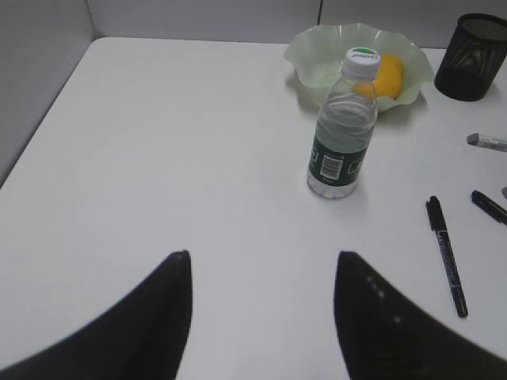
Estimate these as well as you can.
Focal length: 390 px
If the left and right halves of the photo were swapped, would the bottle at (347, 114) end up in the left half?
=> Yes
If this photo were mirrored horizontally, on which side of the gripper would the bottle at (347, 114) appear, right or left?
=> Left
